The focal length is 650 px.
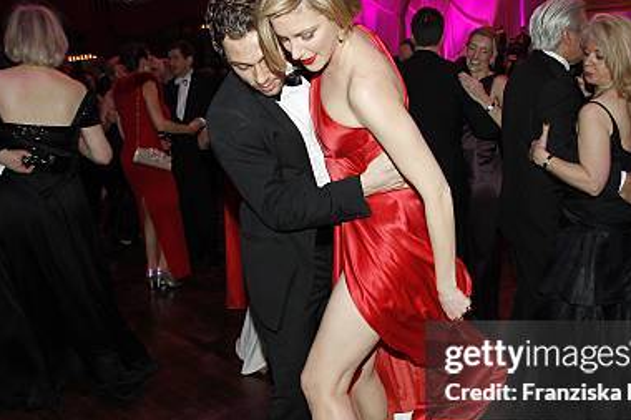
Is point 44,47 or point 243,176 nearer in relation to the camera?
point 243,176

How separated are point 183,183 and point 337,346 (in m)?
3.77

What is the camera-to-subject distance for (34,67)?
2729 mm

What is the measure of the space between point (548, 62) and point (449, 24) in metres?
5.68

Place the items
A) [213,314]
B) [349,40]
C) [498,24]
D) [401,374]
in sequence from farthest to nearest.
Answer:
[498,24], [213,314], [401,374], [349,40]

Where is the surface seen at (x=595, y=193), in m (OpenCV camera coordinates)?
(1.01, -0.06, 2.34)

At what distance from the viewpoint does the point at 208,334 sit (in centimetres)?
378

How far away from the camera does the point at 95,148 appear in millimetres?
2885

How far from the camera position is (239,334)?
12.3 ft

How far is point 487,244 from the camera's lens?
3.64 m

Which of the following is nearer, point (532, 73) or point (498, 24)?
point (532, 73)

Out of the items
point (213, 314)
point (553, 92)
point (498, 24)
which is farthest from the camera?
point (498, 24)

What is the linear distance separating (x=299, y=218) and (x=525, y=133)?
160cm

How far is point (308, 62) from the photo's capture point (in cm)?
151

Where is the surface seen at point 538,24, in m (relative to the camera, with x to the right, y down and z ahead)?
(0.94, -0.78, 2.78)

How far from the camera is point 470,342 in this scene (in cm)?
193

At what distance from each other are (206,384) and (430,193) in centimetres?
202

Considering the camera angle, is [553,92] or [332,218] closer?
[332,218]

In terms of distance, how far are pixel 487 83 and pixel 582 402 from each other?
211cm

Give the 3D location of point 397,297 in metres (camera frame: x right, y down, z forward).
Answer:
(0.22, 0.23, 1.70)

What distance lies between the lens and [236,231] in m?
3.81

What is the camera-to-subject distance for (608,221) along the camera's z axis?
2449 millimetres

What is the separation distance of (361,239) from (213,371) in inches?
72.3
